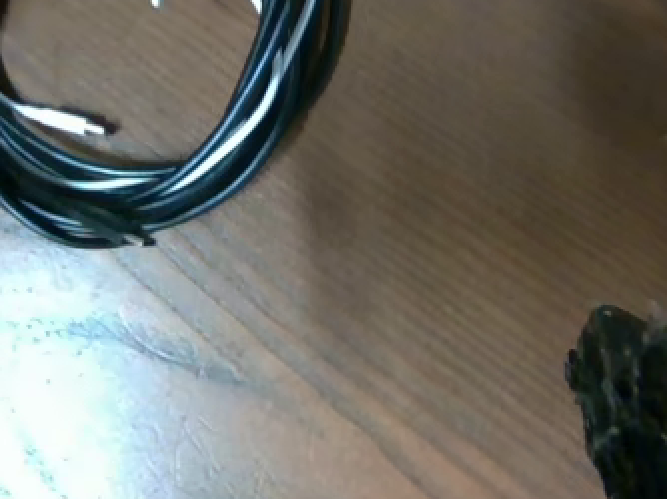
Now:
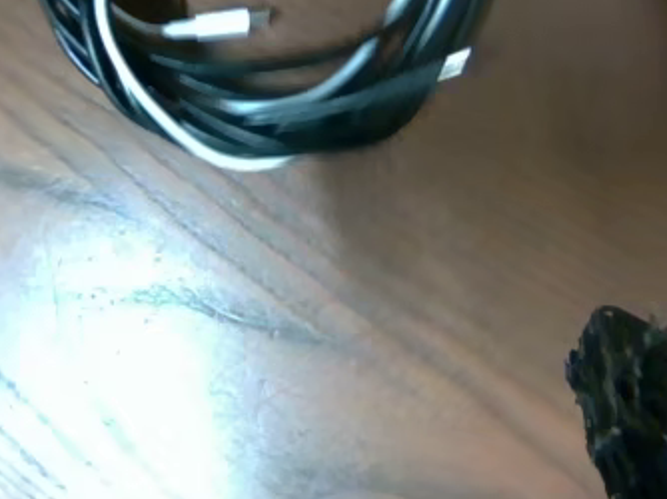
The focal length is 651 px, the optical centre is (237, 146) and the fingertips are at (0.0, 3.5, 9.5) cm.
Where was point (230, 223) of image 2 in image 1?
[167, 266]
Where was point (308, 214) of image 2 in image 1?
[240, 262]
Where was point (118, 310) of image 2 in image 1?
[52, 341]
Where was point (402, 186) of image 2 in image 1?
[325, 243]
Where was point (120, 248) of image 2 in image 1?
[60, 282]
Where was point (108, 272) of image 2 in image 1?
[46, 304]
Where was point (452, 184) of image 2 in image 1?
[370, 244]
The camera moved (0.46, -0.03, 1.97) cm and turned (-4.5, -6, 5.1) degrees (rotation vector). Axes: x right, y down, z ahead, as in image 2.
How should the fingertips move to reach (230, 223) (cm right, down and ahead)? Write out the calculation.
In image 1: (167, 266)
Lens distortion: small
With the camera's turn undone = (167, 266) rotated by (4.5, 6, -5.1) degrees = (244, 216)
Shift in x = 244 - 230 = 14 px
Pixels from centre = 244 - 237 = 7 px
Depth = (focal length * move right - pixels from centre * move ahead) / shift = (651 * 0.46 - 7 * 1.97) / 14 = (299.46 - 13.79) / 14 = 285.67 / 14 = 20.4 cm
Right of the camera = (x - centre x) * depth / focal length = (230 - 237) * 20.4 / 651 = -0.2 cm
Down from the camera = (y - centre y) * depth / focal length = (223 - 146) * 20.4 / 651 = 2.4 cm
Offset = (right, down, depth) - fingertips = (-0.2, 2.4, 20.4) - (0.0, 3.5, 9.5) = (-0.2, -1.1, 10.9) cm
Between the fingers? no
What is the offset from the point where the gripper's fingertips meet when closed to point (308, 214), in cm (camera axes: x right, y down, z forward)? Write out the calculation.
In image 1: (240, 262)
Lens distortion: small
With the camera's turn undone = (240, 262) rotated by (4.5, 6, -5.1) degrees = (316, 207)
Shift in x = 316 - 308 = 8 px, too small to triangulate
Estimated depth ~ 20.7 cm
Right of the camera = (x - centre x) * depth / focal length = (308 - 237) * 20.7 / 651 = 2.3 cm
Down from the camera = (y - centre y) * depth / focal length = (214 - 146) * 20.7 / 651 = 2.2 cm
Offset = (right, down, depth) - fingertips = (2.3, 2.2, 20.7) - (0.0, 3.5, 9.5) = (2.3, -1.3, 11.2) cm
Between the fingers? no
